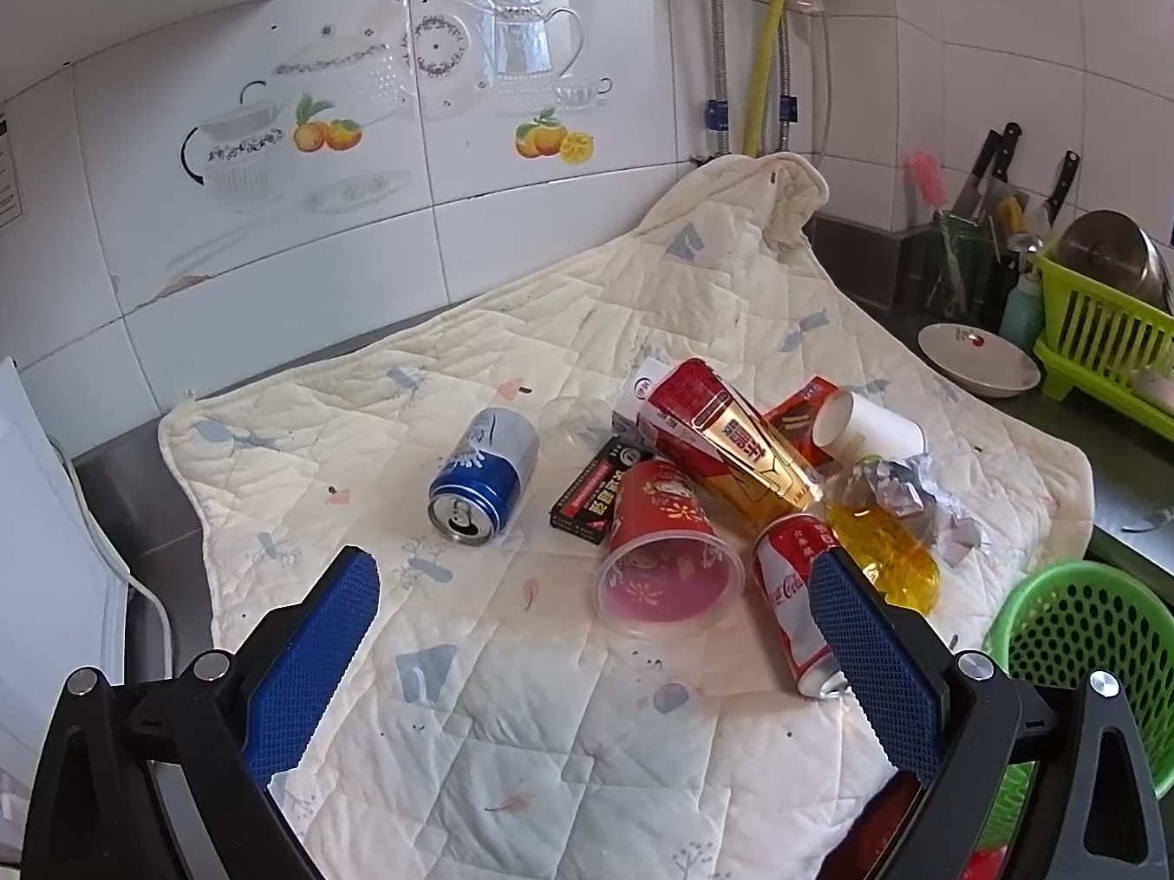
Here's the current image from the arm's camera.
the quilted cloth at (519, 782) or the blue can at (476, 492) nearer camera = the quilted cloth
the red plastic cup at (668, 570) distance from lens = 14 inches
